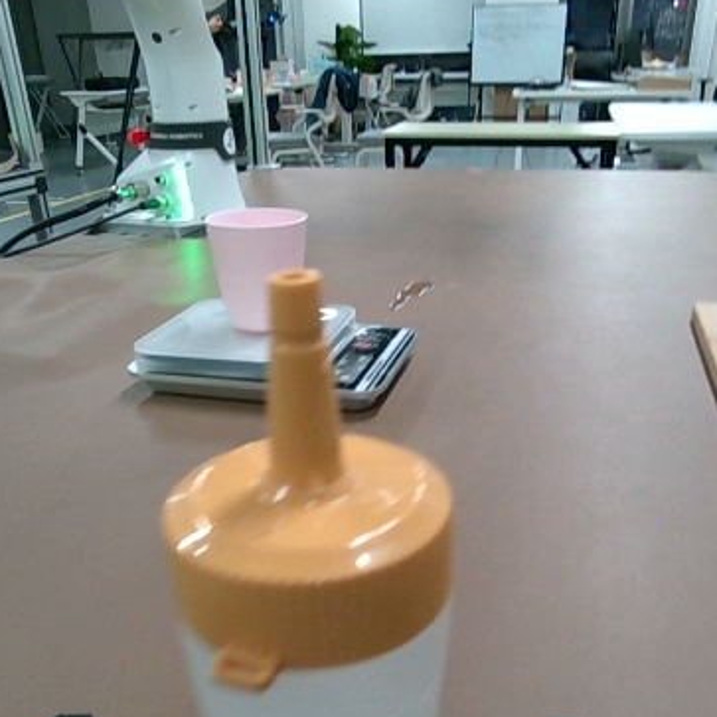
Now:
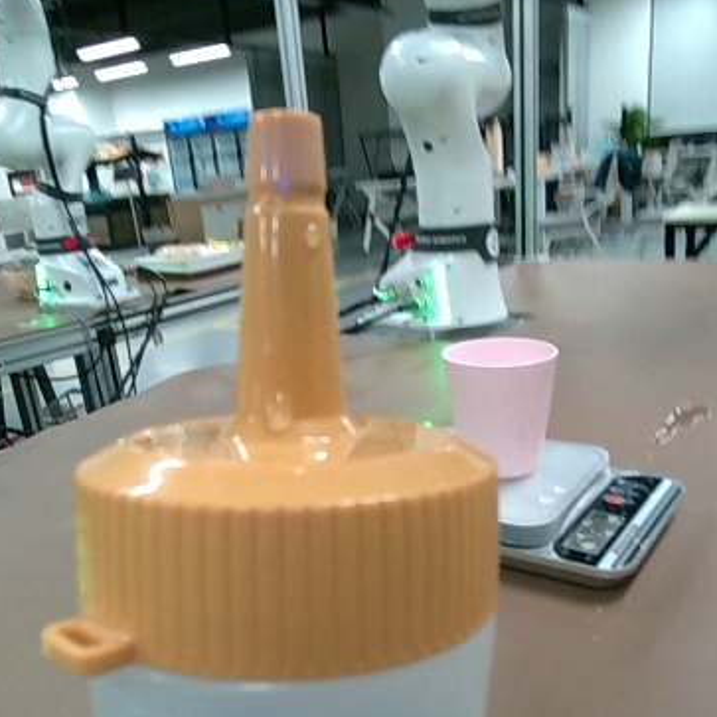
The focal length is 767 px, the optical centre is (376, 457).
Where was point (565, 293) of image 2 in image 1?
[298, 194]
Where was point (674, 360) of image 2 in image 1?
[401, 247]
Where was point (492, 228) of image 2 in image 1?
[229, 126]
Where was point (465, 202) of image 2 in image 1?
[198, 98]
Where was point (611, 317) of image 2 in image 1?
[344, 214]
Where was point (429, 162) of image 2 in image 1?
[159, 55]
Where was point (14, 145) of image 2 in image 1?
out of view
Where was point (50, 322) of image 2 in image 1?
out of view
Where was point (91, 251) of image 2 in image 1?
out of view
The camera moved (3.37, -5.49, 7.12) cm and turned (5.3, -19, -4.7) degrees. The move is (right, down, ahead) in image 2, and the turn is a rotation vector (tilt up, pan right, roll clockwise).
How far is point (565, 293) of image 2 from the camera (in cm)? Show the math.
Match in image 1: (298, 194)
Lens distortion: small
Corrected for the turn = (298, 194) rotated by (-5.3, 19, 4.7) degrees = (574, 271)
Shift in y = 271 − 293 = -22 px
Pixels from centre = 271 − 457 = -186 px
Depth = (focal length × move down − pixels from centre × move ahead) / shift = (767 × (-5.49) − (-186) × 7.12) / (-22) = (-4210.83 − (-1324.32)) / (-22) = -2886.51 / (-22) = 131.2 cm
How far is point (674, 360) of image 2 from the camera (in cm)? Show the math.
Match in image 1: (401, 247)
Lens distortion: small
Corrected for the turn = (401, 247) rotated by (-5.3, 19, 4.7) degrees = (680, 324)
Shift in y = 324 − 360 = -36 px
Pixels from centre = 324 − 457 = -133 px
Depth = (focal length × move down − pixels from centre × move ahead) / shift = (767 × (-5.49) − (-133) × 7.12) / (-36) = (-4210.83 − (-946.96)) / (-36) = -3263.87 / (-36) = 90.7 cm
